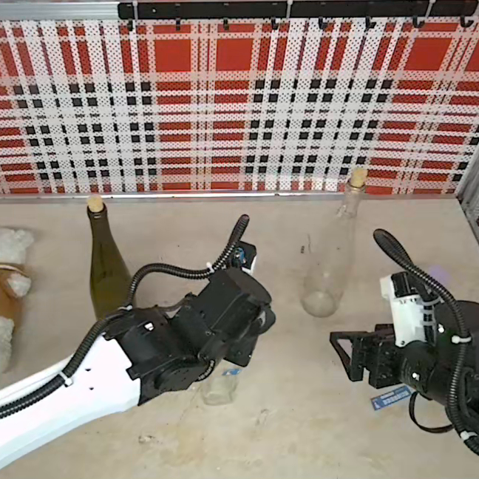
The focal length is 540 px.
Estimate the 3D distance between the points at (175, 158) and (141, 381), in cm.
80.5
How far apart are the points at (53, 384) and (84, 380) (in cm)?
2.8
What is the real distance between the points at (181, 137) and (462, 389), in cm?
78.7
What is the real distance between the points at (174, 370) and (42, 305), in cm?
63.1
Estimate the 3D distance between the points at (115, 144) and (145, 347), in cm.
75.6
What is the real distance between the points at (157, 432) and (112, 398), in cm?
43.5
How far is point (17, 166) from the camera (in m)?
1.227
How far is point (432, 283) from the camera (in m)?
0.545
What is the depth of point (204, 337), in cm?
54.4
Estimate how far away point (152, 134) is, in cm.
116.2
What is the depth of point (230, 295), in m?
0.535
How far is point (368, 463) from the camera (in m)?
0.859
